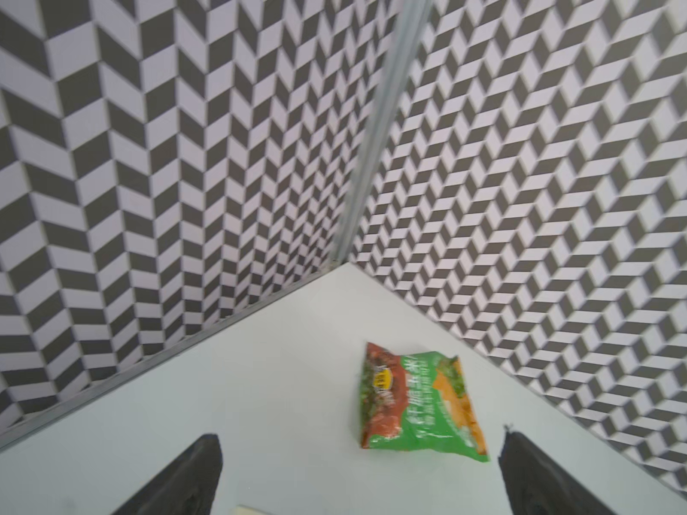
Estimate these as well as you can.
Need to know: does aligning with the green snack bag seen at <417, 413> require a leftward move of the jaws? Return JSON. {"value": false}
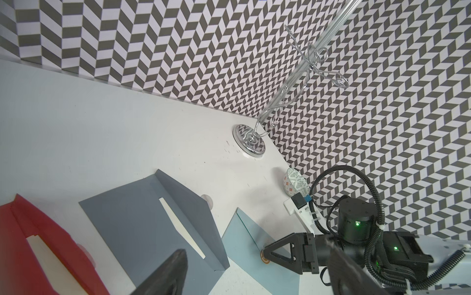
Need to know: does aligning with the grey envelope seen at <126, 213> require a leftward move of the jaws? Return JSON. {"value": true}
